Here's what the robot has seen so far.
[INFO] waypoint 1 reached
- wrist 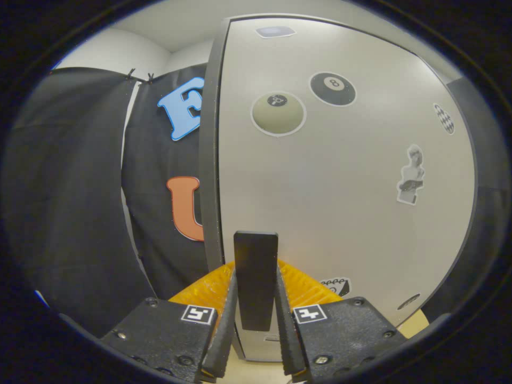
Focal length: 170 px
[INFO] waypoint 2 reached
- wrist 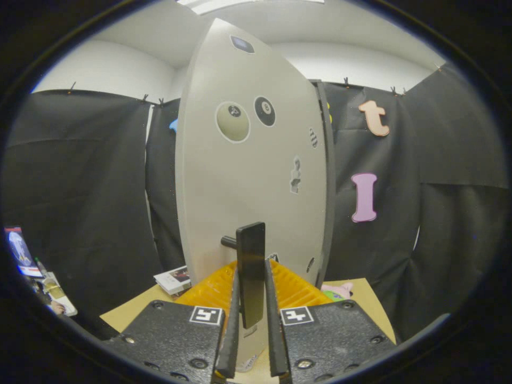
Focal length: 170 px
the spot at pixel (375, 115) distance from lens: 0.78 m
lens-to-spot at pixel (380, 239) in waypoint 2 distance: 0.79 m
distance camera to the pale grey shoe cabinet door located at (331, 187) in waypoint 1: 0.16 m
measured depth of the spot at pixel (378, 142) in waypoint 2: 0.79 m
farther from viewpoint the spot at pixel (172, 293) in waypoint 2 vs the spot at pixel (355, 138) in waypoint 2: the spot at pixel (355, 138) in waypoint 2
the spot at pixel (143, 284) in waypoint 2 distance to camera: 0.86 m
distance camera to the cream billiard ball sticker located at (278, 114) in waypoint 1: 0.16 m
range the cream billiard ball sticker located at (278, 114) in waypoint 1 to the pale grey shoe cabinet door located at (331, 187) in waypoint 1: 0.10 m
